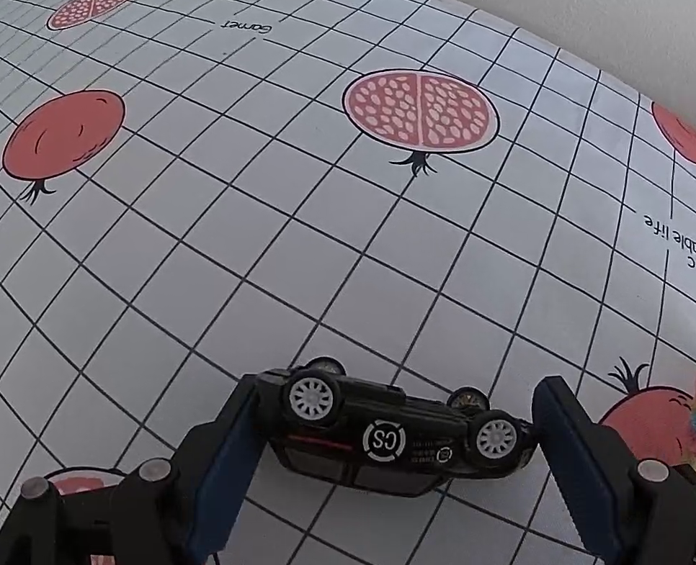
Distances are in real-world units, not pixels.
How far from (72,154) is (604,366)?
0.24m

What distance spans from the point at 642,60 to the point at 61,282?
38.6 centimetres

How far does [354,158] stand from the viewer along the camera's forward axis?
0.17 m

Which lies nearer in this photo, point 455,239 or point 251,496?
point 251,496

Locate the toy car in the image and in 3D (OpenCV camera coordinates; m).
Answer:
[395, 432], at (0.010, 0.033, 0.095)

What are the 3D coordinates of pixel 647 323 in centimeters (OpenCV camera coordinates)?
(11.7, 1.7, 14.5)

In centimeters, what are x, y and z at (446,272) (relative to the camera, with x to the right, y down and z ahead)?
(3.4, -0.3, 15.1)

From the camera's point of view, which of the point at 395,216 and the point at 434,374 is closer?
the point at 434,374

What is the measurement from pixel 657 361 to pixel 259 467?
0.15 m

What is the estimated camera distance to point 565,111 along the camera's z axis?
19.9 cm

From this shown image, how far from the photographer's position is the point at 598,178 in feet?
0.58

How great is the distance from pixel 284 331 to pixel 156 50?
178 millimetres

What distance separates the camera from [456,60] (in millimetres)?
209

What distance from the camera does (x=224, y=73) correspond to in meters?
0.19

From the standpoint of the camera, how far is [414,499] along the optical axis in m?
0.12

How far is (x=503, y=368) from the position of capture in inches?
5.36

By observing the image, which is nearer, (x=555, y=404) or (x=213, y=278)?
(x=555, y=404)

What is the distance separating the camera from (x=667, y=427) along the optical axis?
0.414 feet
